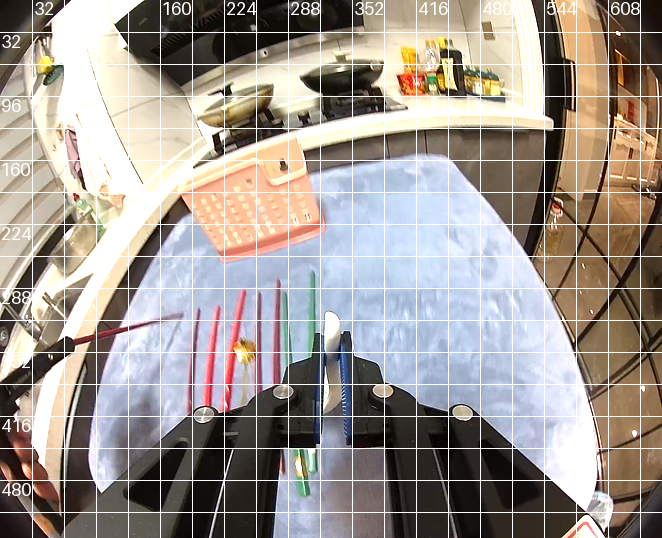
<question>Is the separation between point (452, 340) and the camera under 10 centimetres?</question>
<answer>Nope.</answer>
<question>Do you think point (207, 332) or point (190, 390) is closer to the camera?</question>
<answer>Point (190, 390).</answer>
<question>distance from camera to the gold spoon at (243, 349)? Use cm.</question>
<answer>26.7 centimetres.</answer>
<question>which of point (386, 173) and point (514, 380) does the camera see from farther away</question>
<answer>Point (386, 173).</answer>
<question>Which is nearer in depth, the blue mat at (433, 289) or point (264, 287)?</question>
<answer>The blue mat at (433, 289).</answer>
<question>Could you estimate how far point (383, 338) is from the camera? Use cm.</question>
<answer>25.3 centimetres.</answer>
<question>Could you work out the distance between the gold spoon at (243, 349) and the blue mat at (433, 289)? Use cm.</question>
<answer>22.5 centimetres.</answer>
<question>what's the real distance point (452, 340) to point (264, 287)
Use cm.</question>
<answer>24.5 centimetres.</answer>
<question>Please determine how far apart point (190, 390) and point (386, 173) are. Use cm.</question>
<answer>50.1 centimetres.</answer>
